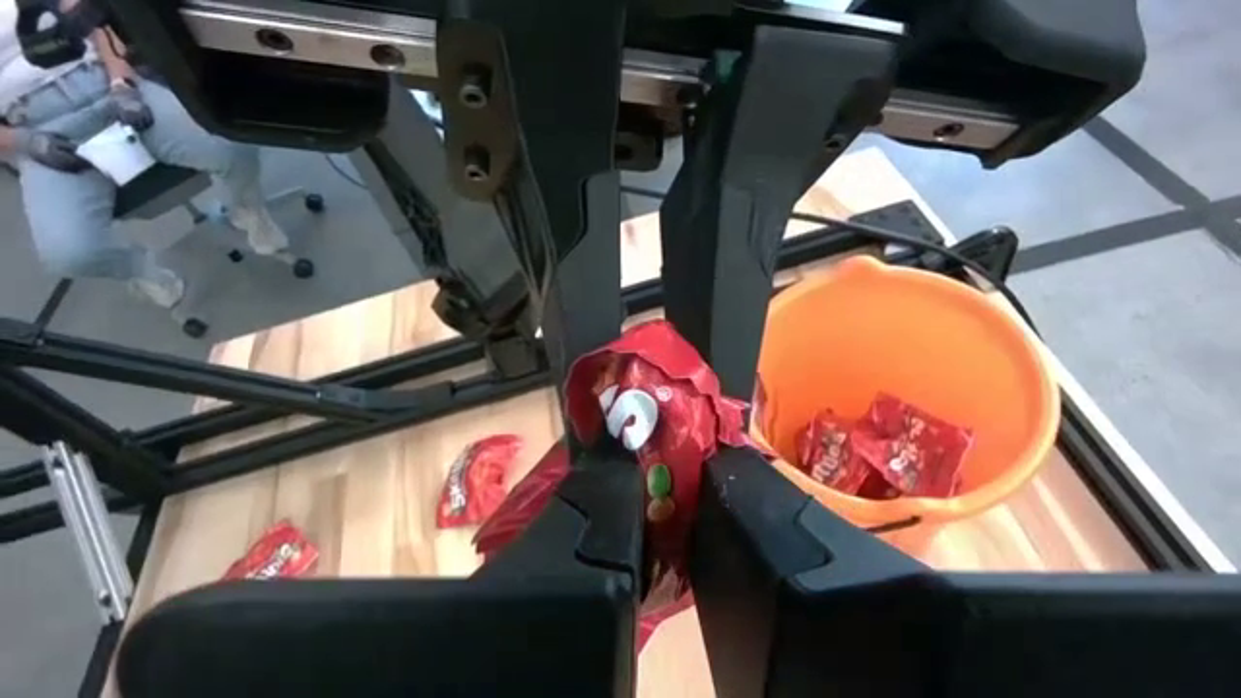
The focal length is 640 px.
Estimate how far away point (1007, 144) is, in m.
0.15
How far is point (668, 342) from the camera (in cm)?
10.5
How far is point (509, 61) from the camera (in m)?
0.10
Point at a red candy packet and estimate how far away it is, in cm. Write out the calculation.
Location: (472, 495)
Edge pixels: (464, 524), (492, 437)
Span in the image = sqrt((492 - 464)^2 + (524 - 437)^2) = 91 px
True span ≈ 7.3 cm
Depth = focal length * true span / span in the image = 640 * 7.3 / 91 = 51.3 cm
